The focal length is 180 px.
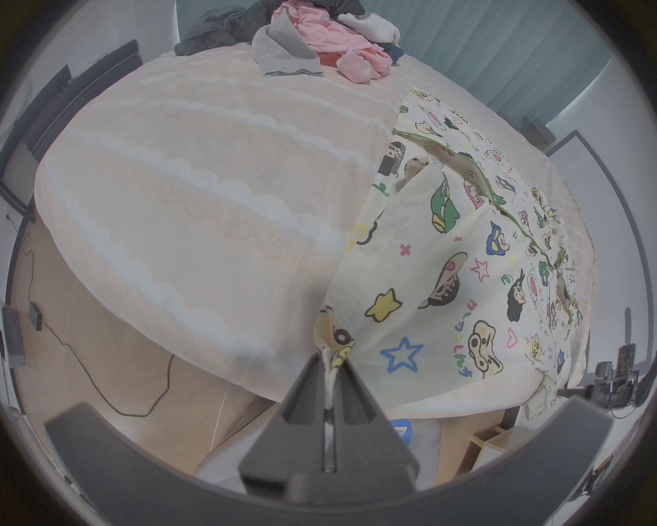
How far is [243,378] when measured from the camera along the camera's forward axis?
0.082 metres

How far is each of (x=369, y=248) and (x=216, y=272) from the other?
0.293 feet

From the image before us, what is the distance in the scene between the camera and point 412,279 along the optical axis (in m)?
0.103

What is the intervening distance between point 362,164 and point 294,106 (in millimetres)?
103

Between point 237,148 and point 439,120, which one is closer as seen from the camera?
point 237,148

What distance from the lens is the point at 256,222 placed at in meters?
0.101

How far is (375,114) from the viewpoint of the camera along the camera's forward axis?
171 millimetres

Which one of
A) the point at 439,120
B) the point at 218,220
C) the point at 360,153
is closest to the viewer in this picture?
the point at 218,220

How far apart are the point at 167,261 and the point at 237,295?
0.051 meters

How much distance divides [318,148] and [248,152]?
5.5cm

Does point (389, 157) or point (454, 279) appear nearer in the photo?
point (454, 279)

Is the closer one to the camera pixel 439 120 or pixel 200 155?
pixel 200 155

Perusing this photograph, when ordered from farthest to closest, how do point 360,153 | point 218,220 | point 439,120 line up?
point 439,120, point 360,153, point 218,220

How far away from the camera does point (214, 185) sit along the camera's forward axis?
10.1 cm

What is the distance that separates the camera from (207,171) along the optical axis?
10.2 centimetres

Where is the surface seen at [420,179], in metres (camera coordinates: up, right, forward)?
(0.060, 0.067, 0.113)

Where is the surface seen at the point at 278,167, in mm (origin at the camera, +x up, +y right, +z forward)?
(68, -36, 115)

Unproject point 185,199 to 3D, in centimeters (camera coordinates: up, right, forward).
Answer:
(4.2, -9.5, 9.4)

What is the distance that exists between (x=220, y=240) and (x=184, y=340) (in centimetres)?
6.2

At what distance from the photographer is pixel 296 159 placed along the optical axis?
0.121m

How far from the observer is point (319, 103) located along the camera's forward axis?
15.4cm

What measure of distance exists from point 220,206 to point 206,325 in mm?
72

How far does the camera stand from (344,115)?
0.155 metres
